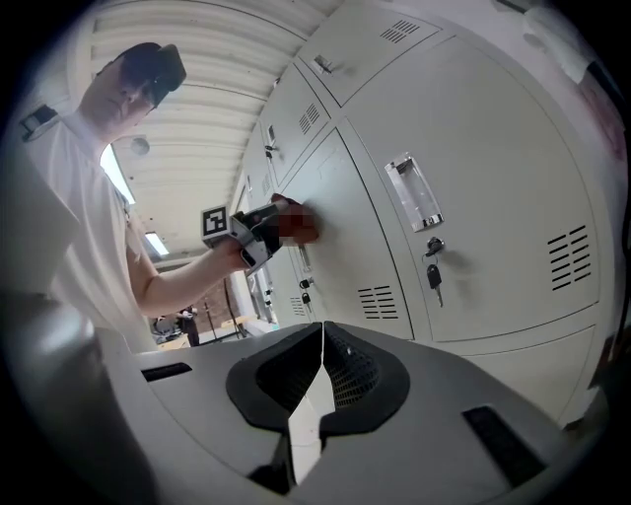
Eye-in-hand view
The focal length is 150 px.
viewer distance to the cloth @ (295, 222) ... 32.4cm
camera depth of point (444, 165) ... 13.3cm
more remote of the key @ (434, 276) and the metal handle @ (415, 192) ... the metal handle
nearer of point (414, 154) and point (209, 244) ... point (414, 154)
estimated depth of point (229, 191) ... 232.3cm
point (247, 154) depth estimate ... 65.0cm
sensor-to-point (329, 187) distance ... 28.1cm
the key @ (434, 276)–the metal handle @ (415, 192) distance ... 10.9cm
